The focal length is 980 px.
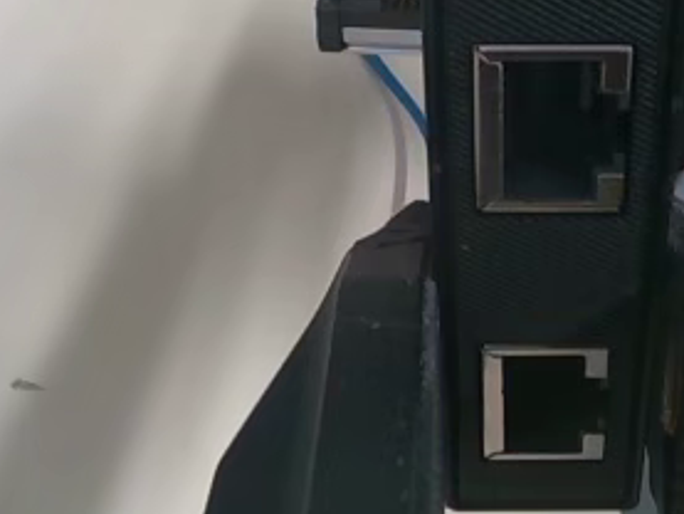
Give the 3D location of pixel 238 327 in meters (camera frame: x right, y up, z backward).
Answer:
(-0.026, -0.018, -0.256)

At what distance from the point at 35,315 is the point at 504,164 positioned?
16.9 cm

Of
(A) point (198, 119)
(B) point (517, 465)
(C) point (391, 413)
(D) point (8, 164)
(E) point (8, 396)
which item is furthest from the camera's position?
(A) point (198, 119)

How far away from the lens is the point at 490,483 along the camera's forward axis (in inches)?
3.70

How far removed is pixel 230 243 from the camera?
27.5 centimetres

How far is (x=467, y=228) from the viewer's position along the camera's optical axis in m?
0.083

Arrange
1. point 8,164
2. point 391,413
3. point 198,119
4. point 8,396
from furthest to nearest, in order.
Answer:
point 198,119
point 8,164
point 8,396
point 391,413

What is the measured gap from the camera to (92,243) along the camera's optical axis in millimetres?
248

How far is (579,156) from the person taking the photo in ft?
0.258

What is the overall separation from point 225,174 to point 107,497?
0.114 metres

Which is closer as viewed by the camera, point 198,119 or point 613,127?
point 613,127

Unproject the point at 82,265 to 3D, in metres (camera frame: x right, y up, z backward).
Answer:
(-0.061, -0.002, -0.242)

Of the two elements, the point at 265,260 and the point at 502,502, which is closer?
the point at 502,502

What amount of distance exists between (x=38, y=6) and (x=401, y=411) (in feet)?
0.873

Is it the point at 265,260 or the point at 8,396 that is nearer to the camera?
the point at 8,396

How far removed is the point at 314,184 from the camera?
0.314m

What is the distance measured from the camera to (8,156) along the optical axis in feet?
0.827

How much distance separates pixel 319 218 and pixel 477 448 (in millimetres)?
215

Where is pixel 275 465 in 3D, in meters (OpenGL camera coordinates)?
(-0.004, -0.014, -0.067)

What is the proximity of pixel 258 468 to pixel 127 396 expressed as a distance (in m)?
0.163

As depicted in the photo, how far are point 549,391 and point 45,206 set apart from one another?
0.609ft

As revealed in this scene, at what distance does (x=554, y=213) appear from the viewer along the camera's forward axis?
3.20 inches

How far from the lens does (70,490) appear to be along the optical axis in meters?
0.204
